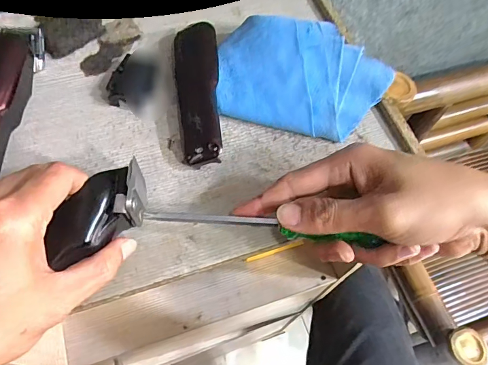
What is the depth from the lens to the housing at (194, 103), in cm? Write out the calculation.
Edges: (193, 24), (202, 166)
True span across the line of sight ≈ 12.4 cm
Span in pixels = sqrt((202 - 193)^2 + (166 - 24)^2) = 142 px
Focal length ≈ 410 px
Depth = focal length * true span / span in pixels = 410 * 12.4 / 142 = 35.8 cm
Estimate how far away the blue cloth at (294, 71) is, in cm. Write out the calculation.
Edges: (218, 47), (388, 88)
True span across the line of sight ≈ 15.1 cm
Span in pixels = sqrt((388 - 218)^2 + (88 - 47)^2) = 175 px
Depth = focal length * true span / span in pixels = 410 * 15.1 / 175 = 35.4 cm
